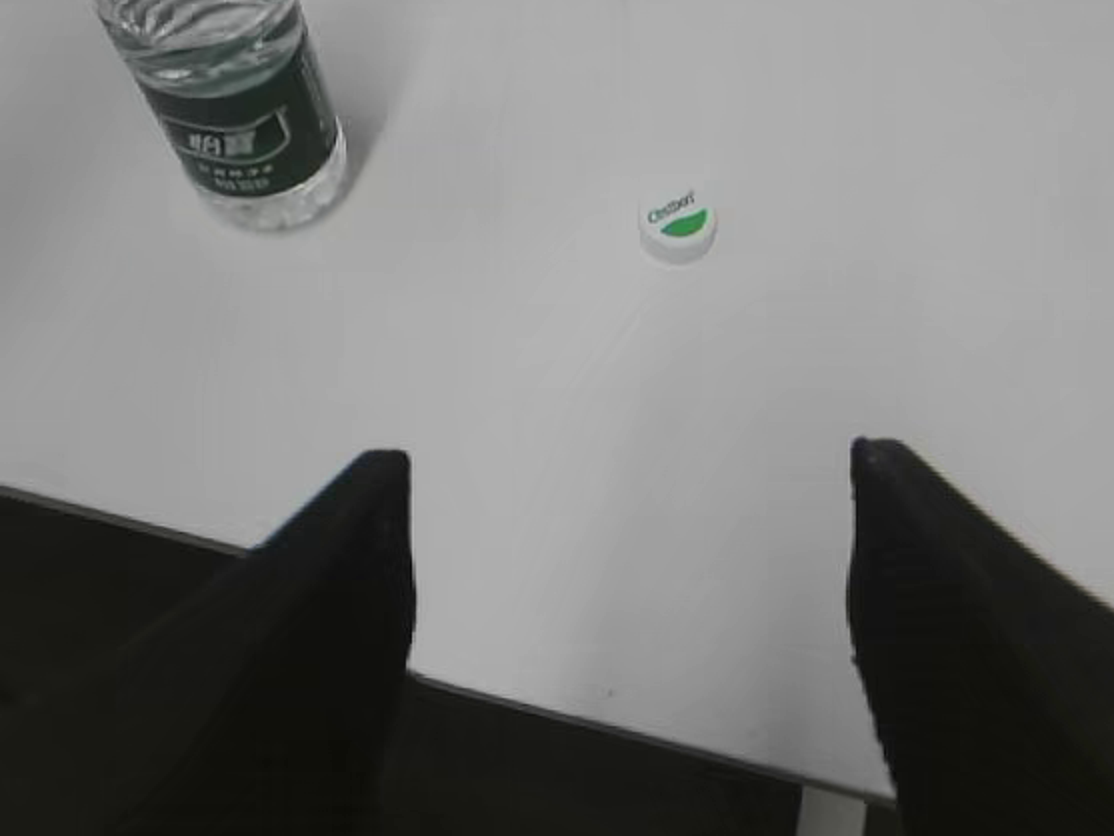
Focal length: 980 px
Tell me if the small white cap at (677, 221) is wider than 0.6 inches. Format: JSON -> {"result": true}
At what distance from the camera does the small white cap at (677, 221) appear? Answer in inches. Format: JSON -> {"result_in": 15.0}
